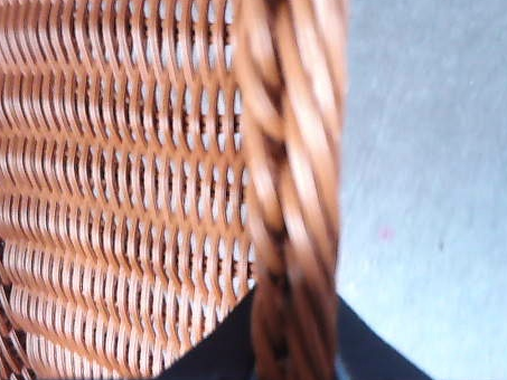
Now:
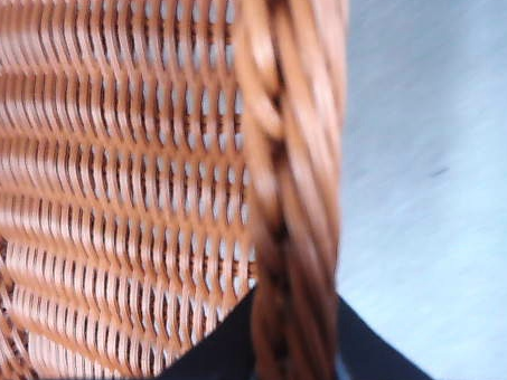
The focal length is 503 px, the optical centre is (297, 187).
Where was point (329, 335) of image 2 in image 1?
on the gripper
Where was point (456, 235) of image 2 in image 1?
out of view
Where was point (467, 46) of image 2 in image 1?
out of view
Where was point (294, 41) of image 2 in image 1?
moved
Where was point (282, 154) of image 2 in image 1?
moved
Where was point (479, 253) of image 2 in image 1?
out of view
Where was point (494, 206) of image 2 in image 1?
out of view
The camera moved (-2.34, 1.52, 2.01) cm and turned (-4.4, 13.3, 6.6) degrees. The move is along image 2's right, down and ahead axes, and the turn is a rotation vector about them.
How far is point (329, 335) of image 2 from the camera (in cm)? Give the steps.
Same point in image 1: it moves with the camera, so can't triangulate
Depth ≈ 8.4 cm
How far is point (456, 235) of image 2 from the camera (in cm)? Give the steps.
Same point in image 1: out of view, so can't triangulate
Depth ≈ 33.6 cm
